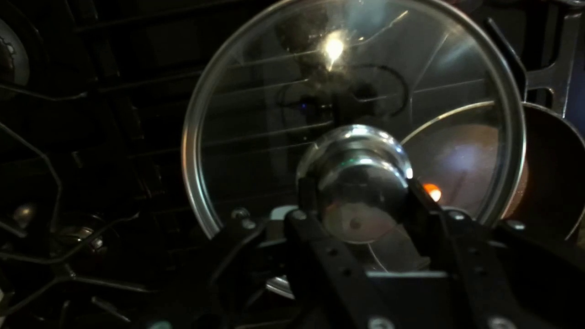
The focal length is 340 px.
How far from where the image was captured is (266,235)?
0.396 ft

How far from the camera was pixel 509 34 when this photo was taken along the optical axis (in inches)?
12.99

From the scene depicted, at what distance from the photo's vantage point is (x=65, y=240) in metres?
0.394

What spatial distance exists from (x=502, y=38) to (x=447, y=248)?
27.7cm

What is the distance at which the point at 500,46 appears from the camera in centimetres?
30.7

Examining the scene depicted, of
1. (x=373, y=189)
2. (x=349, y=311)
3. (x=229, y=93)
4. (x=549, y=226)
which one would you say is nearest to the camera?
(x=349, y=311)

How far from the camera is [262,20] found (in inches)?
6.60

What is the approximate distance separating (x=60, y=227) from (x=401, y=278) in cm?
43.1

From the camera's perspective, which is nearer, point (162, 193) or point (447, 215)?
point (447, 215)

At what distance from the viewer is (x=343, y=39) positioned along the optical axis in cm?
17.5

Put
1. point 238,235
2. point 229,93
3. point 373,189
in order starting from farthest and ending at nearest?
point 229,93
point 373,189
point 238,235

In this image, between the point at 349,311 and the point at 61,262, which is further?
the point at 61,262

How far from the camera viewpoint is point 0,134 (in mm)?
347

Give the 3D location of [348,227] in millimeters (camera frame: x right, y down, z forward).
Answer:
(26, 30, 159)

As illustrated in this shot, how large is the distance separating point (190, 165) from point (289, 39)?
0.300 feet

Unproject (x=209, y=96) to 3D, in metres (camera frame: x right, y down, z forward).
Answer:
(-0.047, -0.038, 0.184)

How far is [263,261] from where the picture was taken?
11.6 cm

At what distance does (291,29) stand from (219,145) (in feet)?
0.251

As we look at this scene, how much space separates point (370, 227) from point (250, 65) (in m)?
0.104

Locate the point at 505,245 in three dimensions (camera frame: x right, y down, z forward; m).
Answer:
(0.073, 0.028, 0.116)

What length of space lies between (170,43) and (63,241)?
0.264 meters

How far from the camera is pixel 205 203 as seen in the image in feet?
0.678

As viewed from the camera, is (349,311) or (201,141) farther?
(201,141)
